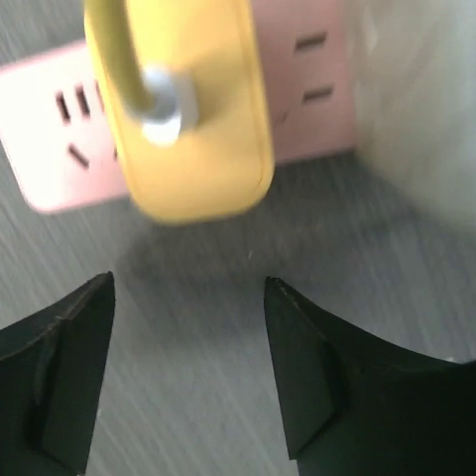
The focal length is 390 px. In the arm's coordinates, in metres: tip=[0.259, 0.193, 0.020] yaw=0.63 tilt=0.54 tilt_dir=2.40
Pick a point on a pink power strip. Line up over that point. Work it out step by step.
Pink power strip: pixel (43, 96)
Going straight down, the gripper lands at: (190, 276)
Gap right in the picture ~ -0.039 m
Gap up in the picture ~ 0.067 m
Picture right, in the arm's axes = (cos(yaw), sin(yaw)) = (cos(0.63), sin(0.63)) = (0.808, 0.589)
Picture up, in the arm's axes = (-sin(yaw), cos(yaw)) = (-0.589, 0.808)
Move = gap right * picture right + gap up * picture up = -0.039 * (0.808, 0.589) + 0.067 * (-0.589, 0.808) = (-0.071, 0.031) m
Target = tip + move = (0.259, 0.193) + (-0.071, 0.031) = (0.188, 0.224) m
Distance to move = sqrt((-0.071)**2 + 0.031**2) = 0.077 m
Lined up before the move (within 0.02 m)? 0.077 >= 0.02, so no
